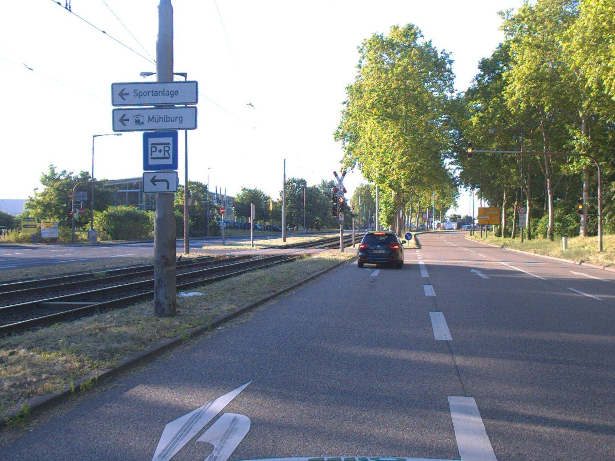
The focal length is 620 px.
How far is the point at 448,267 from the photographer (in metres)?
25.3

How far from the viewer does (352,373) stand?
6.67 meters

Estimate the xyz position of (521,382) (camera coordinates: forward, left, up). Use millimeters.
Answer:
(6319, -2194, -1491)

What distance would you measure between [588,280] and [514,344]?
483 inches

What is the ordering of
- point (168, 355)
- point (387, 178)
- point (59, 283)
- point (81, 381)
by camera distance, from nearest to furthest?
point (81, 381), point (168, 355), point (59, 283), point (387, 178)

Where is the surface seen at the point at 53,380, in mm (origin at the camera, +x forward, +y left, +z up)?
(5750, 2324, -1306)

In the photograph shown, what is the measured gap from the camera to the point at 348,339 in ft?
28.7

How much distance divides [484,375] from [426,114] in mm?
51292

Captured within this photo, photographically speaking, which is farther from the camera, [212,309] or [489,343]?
[212,309]

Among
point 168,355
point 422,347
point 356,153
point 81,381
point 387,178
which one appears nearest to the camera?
point 81,381

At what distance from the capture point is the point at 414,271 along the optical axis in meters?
23.2

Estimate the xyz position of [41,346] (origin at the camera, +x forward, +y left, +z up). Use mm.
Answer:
(7251, 3063, -1274)

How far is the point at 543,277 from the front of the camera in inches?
814

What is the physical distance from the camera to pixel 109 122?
32.4ft

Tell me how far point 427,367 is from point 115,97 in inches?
249

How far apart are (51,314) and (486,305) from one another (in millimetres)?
8616

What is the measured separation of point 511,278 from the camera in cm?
1988

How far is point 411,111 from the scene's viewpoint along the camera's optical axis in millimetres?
55535

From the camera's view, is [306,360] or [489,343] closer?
[306,360]

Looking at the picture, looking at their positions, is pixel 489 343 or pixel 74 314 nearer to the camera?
pixel 489 343

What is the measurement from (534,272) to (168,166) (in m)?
16.6

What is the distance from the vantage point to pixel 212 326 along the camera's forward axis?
916 centimetres

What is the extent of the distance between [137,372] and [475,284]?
42.2 ft
